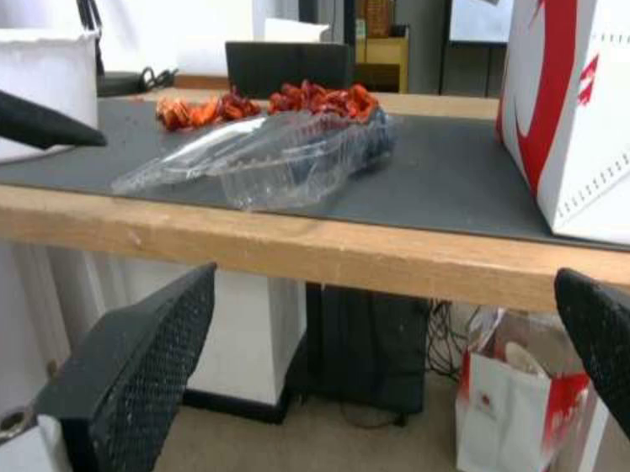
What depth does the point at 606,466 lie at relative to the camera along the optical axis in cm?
105.8

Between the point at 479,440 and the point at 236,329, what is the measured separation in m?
0.715

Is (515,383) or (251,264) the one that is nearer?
(251,264)

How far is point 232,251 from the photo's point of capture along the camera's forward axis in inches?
11.76

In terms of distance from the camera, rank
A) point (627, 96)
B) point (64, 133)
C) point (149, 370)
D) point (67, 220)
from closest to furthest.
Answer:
point (149, 370) → point (627, 96) → point (64, 133) → point (67, 220)

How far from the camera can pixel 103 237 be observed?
12.91 inches

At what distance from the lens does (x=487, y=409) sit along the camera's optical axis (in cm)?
99.8

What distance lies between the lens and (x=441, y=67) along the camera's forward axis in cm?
271.8

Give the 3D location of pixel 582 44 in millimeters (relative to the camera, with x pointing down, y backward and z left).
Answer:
(-89, -241, -165)

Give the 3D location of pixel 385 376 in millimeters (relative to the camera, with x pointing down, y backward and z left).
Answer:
(344, -1289, -229)

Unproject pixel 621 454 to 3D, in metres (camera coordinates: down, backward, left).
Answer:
(0.477, -1.085, -0.890)

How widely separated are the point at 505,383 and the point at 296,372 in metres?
0.656

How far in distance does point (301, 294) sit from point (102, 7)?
82.1 centimetres

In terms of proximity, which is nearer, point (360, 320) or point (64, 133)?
point (64, 133)

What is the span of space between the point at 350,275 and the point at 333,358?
42.43 inches

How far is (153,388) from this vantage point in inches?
3.44

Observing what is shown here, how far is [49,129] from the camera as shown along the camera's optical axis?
268 millimetres

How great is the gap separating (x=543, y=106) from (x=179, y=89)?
789mm

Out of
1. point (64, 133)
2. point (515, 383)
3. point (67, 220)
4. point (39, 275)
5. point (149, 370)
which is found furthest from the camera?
point (39, 275)

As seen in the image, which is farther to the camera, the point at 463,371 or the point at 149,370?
the point at 463,371

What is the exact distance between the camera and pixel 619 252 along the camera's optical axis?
254 millimetres

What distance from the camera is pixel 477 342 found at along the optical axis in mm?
1024

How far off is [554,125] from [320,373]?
3.719 ft
